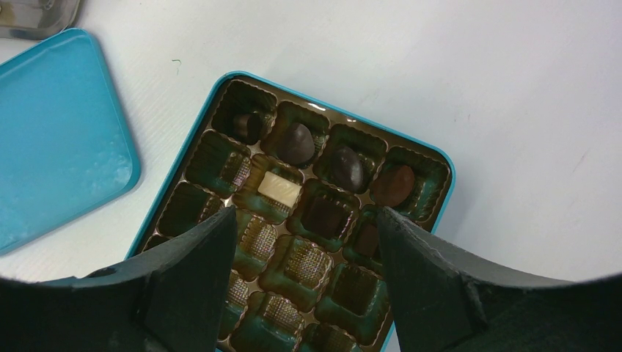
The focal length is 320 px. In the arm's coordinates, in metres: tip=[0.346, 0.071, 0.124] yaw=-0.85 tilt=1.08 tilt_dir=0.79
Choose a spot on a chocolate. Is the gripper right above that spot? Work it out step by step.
Chocolate: pixel (296, 146)
Where the gripper would land: (321, 220)
Error right in the picture ≈ -0.017 m
Error up in the picture ≈ 0.053 m
Picture right, in the arm's axes = (cos(yaw), sin(yaw)) = (cos(-0.85), sin(-0.85)) = (0.660, -0.751)
Picture up, in the arm's axes = (-sin(yaw), cos(yaw)) = (0.751, 0.660)
Move = error right * picture right + error up * picture up = -0.017 * (0.660, -0.751) + 0.053 * (0.751, 0.660) = (0.029, 0.048) m
Target = tip + move = (0.346, 0.071) + (0.029, 0.048) = (0.375, 0.119) m
Distance to move = sqrt(0.029^2 + 0.048^2) = 0.056 m
Lined up (within 0.02 m)? 0.056 >= 0.02, so no
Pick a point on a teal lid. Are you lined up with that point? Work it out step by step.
Teal lid: pixel (70, 165)
Where the gripper would land: (321, 220)
Error right in the picture ≈ -0.247 m
Error up in the picture ≈ 0.057 m
Picture right, in the arm's axes = (cos(yaw), sin(yaw)) = (cos(-0.85), sin(-0.85)) = (0.660, -0.751)
Picture up, in the arm's axes = (-sin(yaw), cos(yaw)) = (0.751, 0.660)
Move = error right * picture right + error up * picture up = -0.247 * (0.660, -0.751) + 0.057 * (0.751, 0.660) = (-0.120, 0.223) m
Target = tip + move = (0.346, 0.071) + (-0.120, 0.223) = (0.226, 0.294) m
Distance to move = sqrt((-0.120)^2 + 0.223^2) = 0.253 m
Lined up (within 0.02 m)? 0.253 >= 0.02, so no
